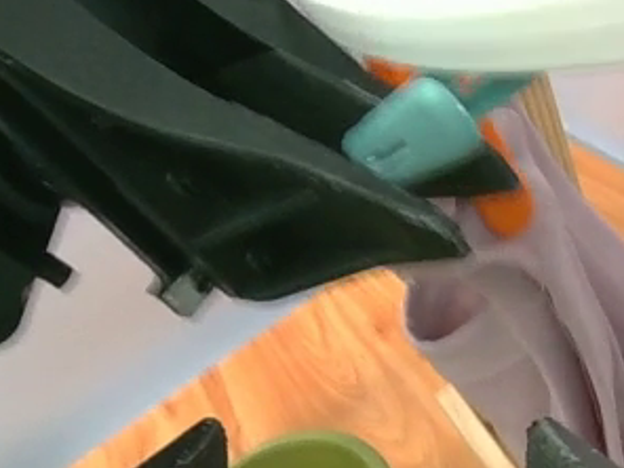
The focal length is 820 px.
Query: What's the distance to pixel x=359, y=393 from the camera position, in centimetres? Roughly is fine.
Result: 72 centimetres
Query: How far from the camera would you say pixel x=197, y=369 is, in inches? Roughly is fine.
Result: 35 inches
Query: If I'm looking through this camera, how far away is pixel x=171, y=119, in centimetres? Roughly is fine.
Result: 19 centimetres
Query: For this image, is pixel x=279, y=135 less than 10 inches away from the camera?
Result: Yes
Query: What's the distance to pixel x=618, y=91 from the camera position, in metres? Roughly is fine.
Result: 0.75 metres
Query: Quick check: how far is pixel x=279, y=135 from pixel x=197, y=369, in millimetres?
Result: 731 millimetres
